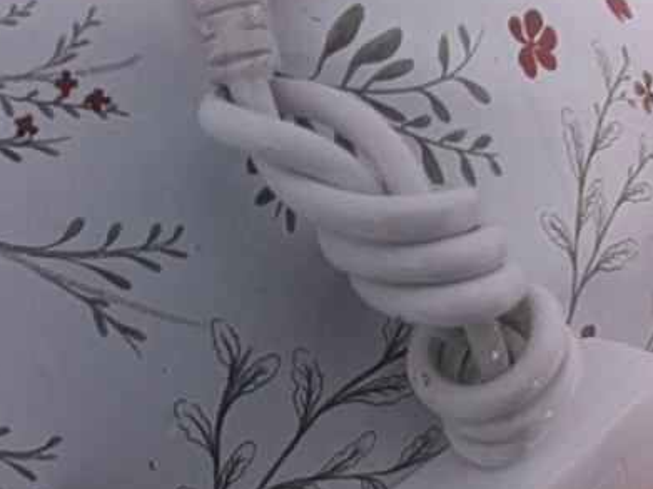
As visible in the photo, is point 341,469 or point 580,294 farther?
point 580,294

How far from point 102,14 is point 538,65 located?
98 millimetres

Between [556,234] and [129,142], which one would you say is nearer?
[129,142]

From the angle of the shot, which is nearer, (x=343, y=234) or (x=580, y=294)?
(x=343, y=234)

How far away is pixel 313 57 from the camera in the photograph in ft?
0.348

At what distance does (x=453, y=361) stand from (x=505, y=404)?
13mm

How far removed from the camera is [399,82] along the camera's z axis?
0.371 ft

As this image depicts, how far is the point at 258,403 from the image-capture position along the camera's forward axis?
0.105m

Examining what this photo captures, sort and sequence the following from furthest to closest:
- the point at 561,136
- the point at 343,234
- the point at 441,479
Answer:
the point at 561,136 > the point at 441,479 > the point at 343,234

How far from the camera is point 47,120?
8.9cm

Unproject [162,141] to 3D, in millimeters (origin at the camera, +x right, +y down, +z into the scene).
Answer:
(-29, -18, 96)

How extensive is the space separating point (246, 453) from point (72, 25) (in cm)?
8.6

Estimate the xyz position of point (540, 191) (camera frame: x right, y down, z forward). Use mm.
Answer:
(51, -13, 128)

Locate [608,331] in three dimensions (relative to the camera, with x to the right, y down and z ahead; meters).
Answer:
(0.077, 0.023, 0.141)

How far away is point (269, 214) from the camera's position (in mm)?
104

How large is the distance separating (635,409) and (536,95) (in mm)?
74

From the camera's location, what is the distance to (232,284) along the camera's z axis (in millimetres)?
102

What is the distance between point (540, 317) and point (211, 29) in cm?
7.5

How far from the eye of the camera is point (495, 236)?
87 millimetres

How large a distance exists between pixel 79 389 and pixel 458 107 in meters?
0.095

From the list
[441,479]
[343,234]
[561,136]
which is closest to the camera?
[343,234]

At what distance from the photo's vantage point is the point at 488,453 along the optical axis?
10.1 cm

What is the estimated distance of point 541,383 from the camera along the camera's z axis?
0.311 feet
